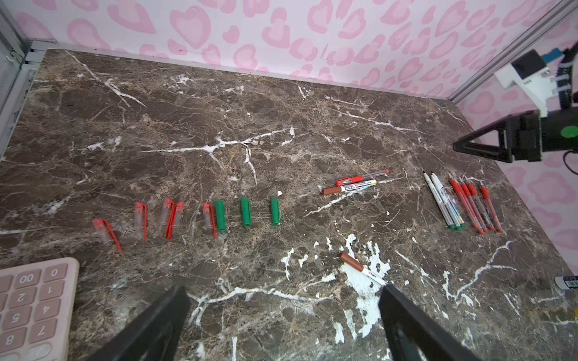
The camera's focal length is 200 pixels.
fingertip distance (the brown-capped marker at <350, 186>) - 13.4 in.
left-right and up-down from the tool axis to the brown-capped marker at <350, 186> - Right 5.6 in, down 4.1 in.
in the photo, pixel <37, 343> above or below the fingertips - Below.
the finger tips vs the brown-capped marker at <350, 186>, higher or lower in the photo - Lower.
